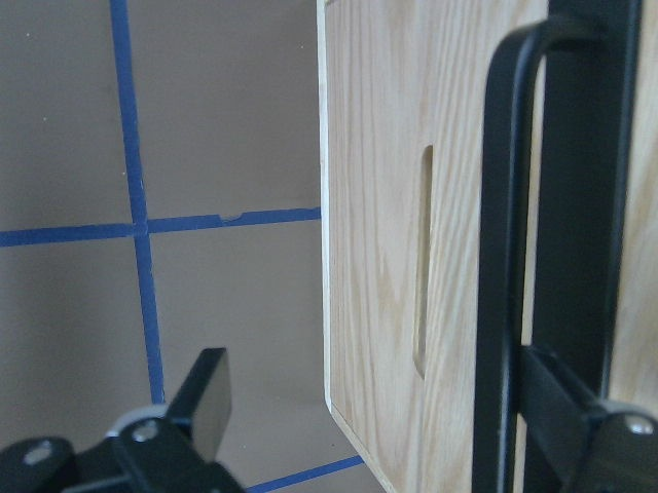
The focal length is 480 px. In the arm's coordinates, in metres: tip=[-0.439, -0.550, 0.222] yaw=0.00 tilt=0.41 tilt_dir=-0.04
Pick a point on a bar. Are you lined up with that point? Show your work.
Bar: pixel (505, 258)
Where the gripper would land: (241, 239)
Offset right in the picture ≈ 0.022 m
Offset up in the picture ≈ 0.041 m (measured parallel to the ground, though from here the point appears below the landing spot)
Picture right, in the arm's axes = (cos(yaw), sin(yaw)) = (cos(0.00), sin(0.00)) = (1.000, 0.000)
Picture up, in the arm's axes = (-sin(yaw), cos(yaw)) = (0.000, 1.000)
Move = offset right * picture right + offset up * picture up = 0.022 * (1.000, 0.000) + 0.041 * (0.000, 1.000) = (0.022, 0.041) m
Goal = tip + move = (-0.439, -0.550) + (0.022, 0.041) = (-0.417, -0.509) m
Distance to move = sqrt(0.022^2 + 0.041^2) = 0.047 m
Lined up (within 0.02 m)? 0.047 >= 0.02, so no
